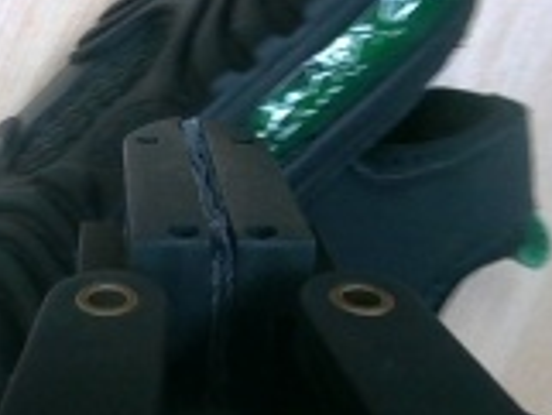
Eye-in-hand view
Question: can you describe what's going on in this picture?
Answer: a black gripper with its jaws close together is in front of some dark items that look like footwear. one of them has a shiny green part, and they're resting on a pale surface. the picture is a bit blurry.

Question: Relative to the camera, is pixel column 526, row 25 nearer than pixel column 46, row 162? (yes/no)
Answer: no

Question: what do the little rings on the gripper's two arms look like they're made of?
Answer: metal, maybe brass

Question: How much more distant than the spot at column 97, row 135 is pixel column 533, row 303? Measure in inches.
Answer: The gap is 3.0 in.

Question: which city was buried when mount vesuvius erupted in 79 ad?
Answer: pompeii was buried, along with nearby towns like herculaneum.

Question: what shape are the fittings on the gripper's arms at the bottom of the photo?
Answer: they're round, like little rings.

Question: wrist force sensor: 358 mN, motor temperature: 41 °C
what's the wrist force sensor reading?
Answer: 358 mN

